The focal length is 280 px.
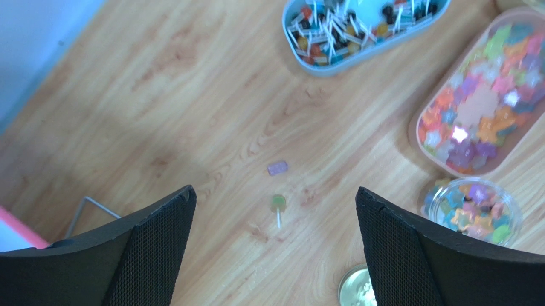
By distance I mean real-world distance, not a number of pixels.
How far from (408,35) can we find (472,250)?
12.72 inches

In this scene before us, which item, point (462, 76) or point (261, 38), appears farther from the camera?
point (261, 38)

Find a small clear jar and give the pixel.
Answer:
[430,208]

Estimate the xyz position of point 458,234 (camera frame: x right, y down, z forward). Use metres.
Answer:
(0.057, 0.025, 0.084)

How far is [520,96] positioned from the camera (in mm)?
318

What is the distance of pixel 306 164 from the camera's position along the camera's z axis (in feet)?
1.239

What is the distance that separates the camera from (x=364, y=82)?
0.363m

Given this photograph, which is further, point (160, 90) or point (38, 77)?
point (38, 77)

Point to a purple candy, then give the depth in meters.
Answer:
[277, 168], 0.382 meters

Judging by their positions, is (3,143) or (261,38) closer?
(261,38)

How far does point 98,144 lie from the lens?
1.431 ft

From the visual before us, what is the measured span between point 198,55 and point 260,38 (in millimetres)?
95

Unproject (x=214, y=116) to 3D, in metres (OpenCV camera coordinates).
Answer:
(-0.084, -0.053, 0.401)

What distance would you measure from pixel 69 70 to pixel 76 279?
503mm

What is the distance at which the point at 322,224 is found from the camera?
0.374 metres

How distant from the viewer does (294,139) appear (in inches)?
14.97

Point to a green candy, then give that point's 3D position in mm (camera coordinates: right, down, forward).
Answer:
(278, 202), at (8, 69, 381)

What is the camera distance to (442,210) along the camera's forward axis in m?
0.298

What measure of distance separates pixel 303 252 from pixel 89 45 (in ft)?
1.497

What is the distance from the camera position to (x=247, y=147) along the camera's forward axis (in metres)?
0.392
